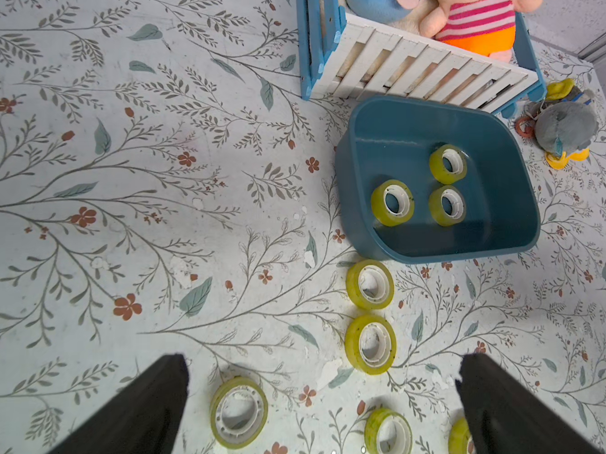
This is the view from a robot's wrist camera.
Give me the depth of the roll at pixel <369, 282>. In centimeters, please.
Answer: 32.2 centimeters
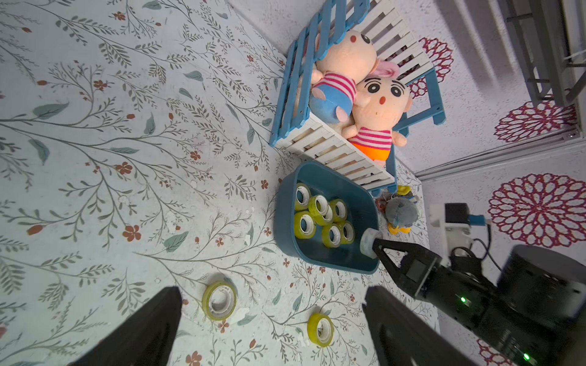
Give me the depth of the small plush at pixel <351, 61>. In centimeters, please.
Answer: 39.2 centimeters
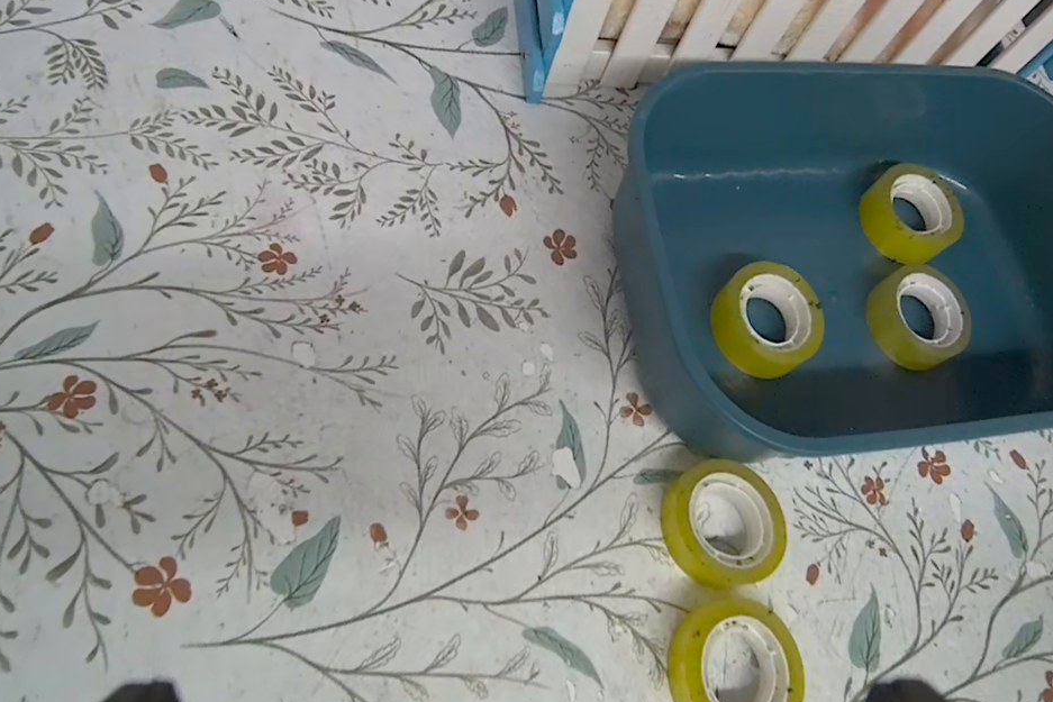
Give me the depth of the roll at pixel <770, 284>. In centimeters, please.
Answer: 35.7 centimeters
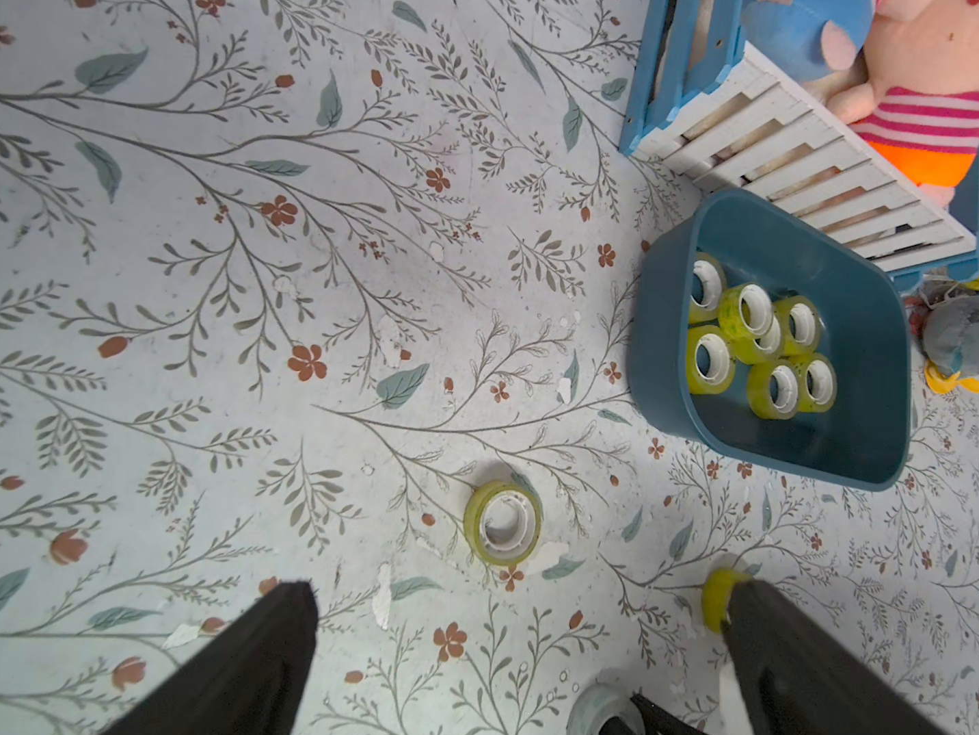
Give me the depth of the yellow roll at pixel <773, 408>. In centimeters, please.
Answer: 37.5 centimeters
